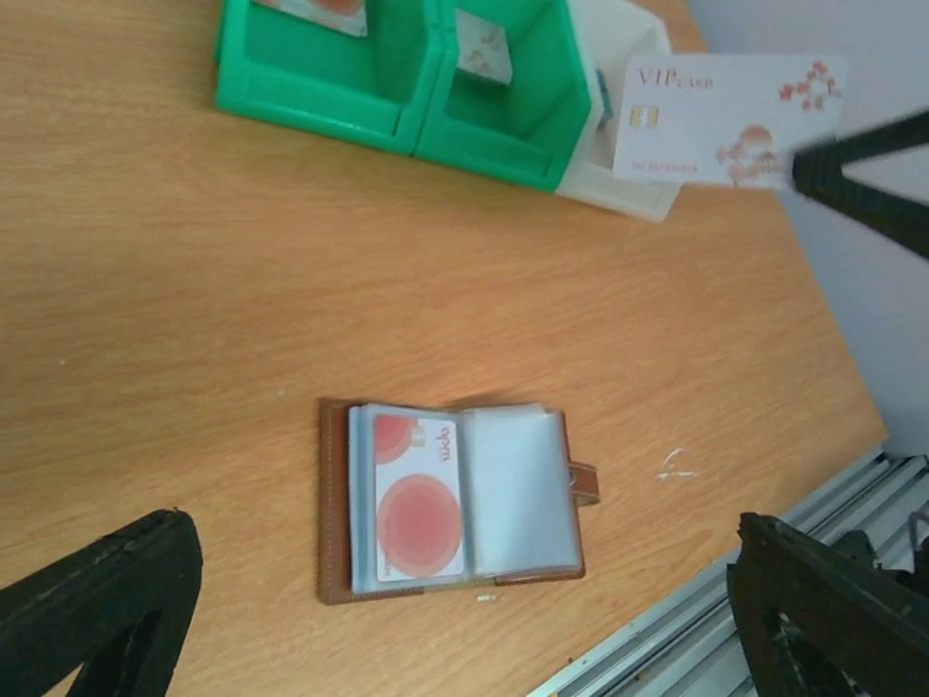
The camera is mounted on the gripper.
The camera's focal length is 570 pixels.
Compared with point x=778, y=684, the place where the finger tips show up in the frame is higher.
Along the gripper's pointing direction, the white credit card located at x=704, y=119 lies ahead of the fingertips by 18.7 cm.
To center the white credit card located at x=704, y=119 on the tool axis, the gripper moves 10.0 cm to the right and 5.3 cm up.
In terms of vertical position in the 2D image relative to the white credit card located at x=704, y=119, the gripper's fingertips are further down.
